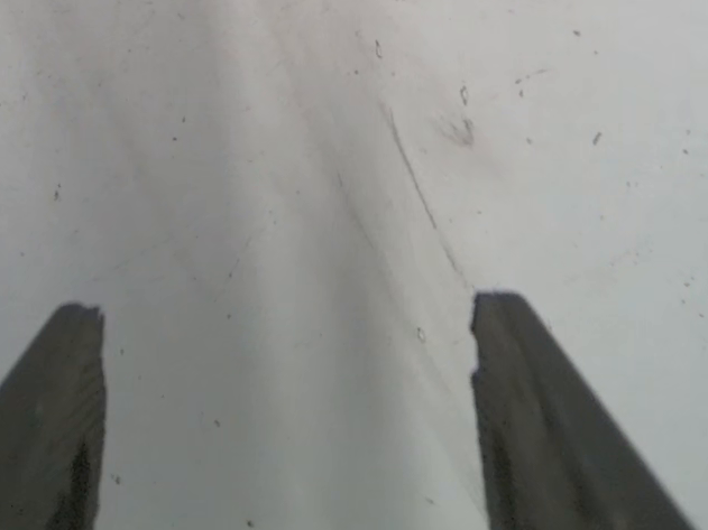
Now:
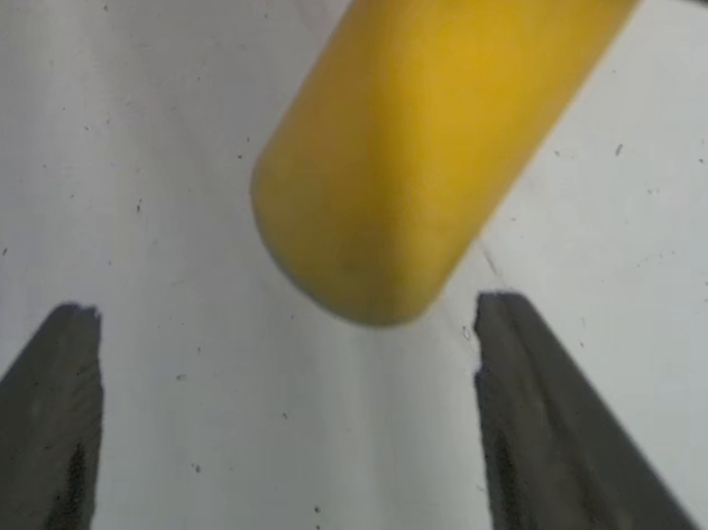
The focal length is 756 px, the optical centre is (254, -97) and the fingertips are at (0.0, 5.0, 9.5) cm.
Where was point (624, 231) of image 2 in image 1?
[599, 227]
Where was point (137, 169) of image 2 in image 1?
[57, 151]
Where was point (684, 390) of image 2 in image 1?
[656, 396]
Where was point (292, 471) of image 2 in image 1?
[223, 483]
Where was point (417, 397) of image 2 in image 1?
[364, 404]
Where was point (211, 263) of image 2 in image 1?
[139, 257]
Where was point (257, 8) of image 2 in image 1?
out of view
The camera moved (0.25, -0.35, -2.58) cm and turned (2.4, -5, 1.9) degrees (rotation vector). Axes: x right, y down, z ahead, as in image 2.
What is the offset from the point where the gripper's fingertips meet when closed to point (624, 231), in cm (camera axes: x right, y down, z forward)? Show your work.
Match in image 1: (599, 227)
Lens distortion: small
With the camera's turn undone = (599, 227) rotated by (-2.4, 5, -1.9) degrees = (702, 268)
Parallax in x = 702 - 624 = 78 px
Pixels from centre = 702 - 254 = 448 px
Depth = (focal length × move right - pixels from centre × move ahead) / parallax = (756 × 0.25 - 448 × (-2.58)) / 78 = (189 - (-1155.84)) / 78 = 1344.84 / 78 = 17.2 cm
Right of the camera ≈ 8.4 cm
Down from the camera ≈ 7.0 cm
From the fingertips = (right, down, depth) - fingertips = (8.4, 7.0, 17.2) - (0.0, 5.0, 9.5) = (8.4, 2.0, 7.7) cm
Between the fingers? no
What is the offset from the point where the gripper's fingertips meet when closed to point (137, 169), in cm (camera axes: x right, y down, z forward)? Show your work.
Match in image 1: (57, 151)
Lens distortion: small, but non-square pixels can throw off triangulation
Depth ≈ 22.2 cm
Right of the camera ≈ -3.5 cm
Down from the camera ≈ 7.4 cm
From the fingertips = (right, down, depth) - fingertips = (-3.5, 7.4, 22.2) - (0.0, 5.0, 9.5) = (-3.5, 2.4, 12.7) cm
Between the fingers? no
